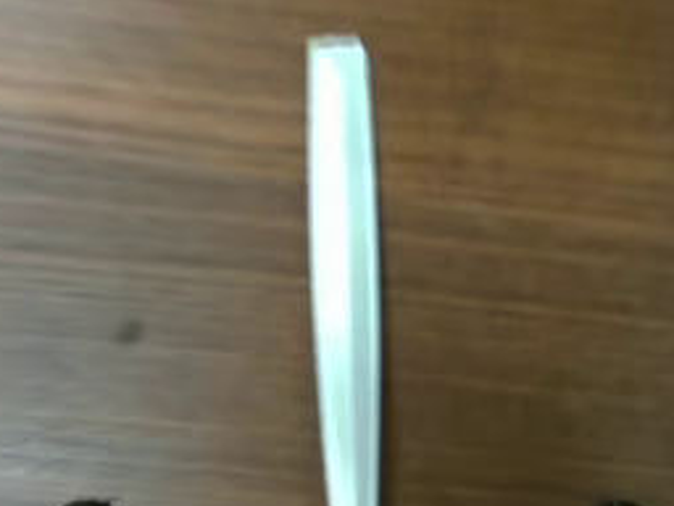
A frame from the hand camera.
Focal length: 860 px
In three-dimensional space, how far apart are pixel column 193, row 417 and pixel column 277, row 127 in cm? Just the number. 5.8
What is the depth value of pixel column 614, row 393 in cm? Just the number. 16.2
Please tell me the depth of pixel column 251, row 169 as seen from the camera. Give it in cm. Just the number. 15.1
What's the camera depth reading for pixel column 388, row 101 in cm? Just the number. 14.7
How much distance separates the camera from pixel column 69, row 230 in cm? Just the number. 15.5
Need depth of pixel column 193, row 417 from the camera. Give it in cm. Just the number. 16.6
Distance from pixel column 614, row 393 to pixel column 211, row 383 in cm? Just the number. 7.7
